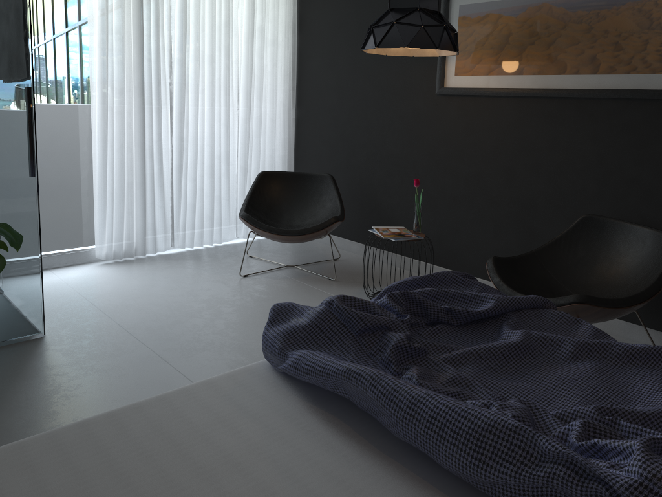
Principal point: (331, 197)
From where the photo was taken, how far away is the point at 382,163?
451 cm

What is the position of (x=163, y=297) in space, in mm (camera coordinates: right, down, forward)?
(-1055, 630, 3603)

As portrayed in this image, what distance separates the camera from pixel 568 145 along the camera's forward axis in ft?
11.1

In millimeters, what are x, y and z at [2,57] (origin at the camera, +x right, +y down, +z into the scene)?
(-1525, -648, 2654)

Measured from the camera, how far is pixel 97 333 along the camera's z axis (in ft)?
9.92

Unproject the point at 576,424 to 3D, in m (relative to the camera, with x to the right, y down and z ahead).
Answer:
(0.51, 0.47, 1.19)

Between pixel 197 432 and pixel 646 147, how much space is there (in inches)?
108

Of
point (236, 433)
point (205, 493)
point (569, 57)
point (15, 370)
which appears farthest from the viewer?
point (569, 57)

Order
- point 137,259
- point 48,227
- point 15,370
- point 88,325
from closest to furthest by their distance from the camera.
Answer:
point 15,370 → point 88,325 → point 48,227 → point 137,259

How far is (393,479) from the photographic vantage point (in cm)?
127

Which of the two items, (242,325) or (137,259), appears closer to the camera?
(242,325)

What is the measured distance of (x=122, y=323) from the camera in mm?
3171

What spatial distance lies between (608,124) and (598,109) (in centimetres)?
10

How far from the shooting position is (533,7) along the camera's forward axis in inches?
136

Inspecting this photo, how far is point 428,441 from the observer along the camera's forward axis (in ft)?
4.00

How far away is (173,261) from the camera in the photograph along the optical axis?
14.4 ft

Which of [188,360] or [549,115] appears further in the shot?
[549,115]

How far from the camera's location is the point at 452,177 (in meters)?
4.02

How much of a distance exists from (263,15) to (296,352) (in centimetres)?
381

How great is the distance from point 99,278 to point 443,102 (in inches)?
106

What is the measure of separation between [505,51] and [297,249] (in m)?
2.32

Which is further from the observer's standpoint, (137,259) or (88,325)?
(137,259)

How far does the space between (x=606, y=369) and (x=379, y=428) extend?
69 centimetres
